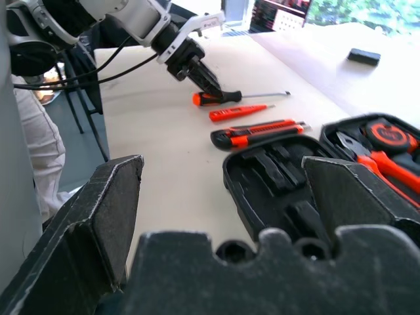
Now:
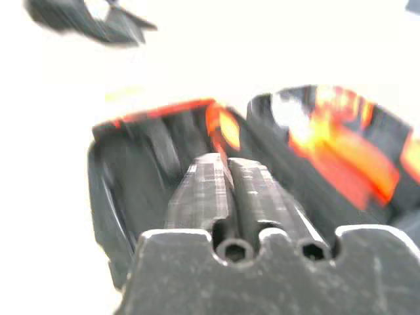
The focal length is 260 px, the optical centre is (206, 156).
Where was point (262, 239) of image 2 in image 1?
on the gripper
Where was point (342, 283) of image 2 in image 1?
on the gripper
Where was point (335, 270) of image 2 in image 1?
on the gripper
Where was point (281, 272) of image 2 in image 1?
on the gripper
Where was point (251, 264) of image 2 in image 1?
on the gripper
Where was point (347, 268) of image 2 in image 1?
on the gripper
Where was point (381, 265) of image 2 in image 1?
on the gripper
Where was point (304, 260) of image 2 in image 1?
on the gripper
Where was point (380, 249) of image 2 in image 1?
on the gripper
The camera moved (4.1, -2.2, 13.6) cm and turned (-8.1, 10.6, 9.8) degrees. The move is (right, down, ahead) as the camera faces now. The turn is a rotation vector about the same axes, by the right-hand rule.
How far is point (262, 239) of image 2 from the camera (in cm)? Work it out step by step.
Match in image 1: it moves with the camera, so can't triangulate
Depth ~ 6.2 cm
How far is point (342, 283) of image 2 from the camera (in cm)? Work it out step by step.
Match in image 1: it moves with the camera, so can't triangulate
Depth ~ 5.2 cm
